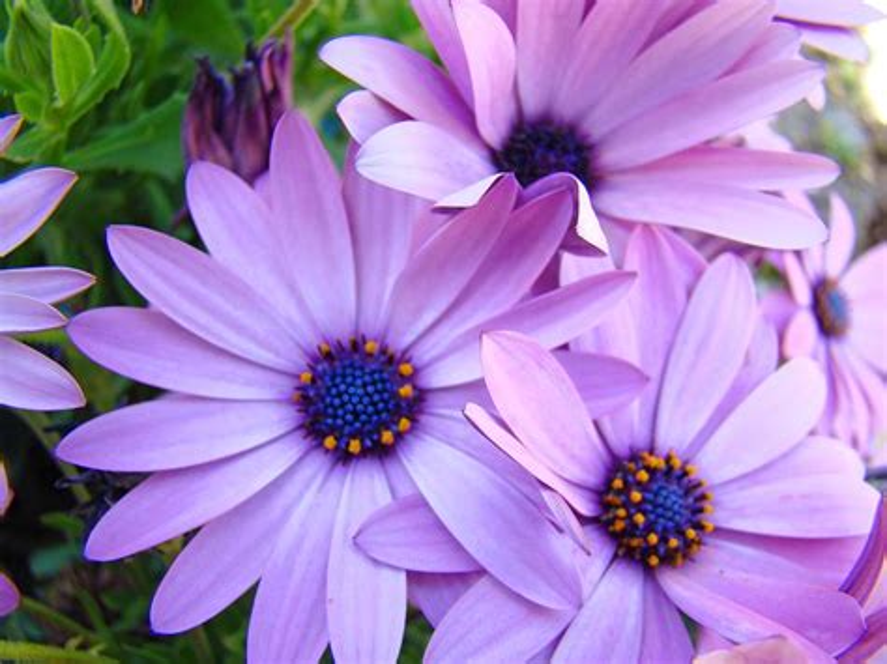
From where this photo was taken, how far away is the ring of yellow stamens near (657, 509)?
20.9cm.
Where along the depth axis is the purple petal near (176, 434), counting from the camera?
19.7cm.
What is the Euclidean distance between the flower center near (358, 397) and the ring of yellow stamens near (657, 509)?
3.9cm.
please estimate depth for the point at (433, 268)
20.5cm.
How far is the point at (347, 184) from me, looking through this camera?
20.7cm.
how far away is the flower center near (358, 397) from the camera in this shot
21.6cm.
